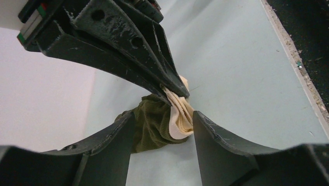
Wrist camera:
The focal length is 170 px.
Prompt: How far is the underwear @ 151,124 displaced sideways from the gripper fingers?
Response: 1.7 cm to the left.

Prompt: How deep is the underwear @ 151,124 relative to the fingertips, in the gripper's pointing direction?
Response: Roughly 2.6 cm.

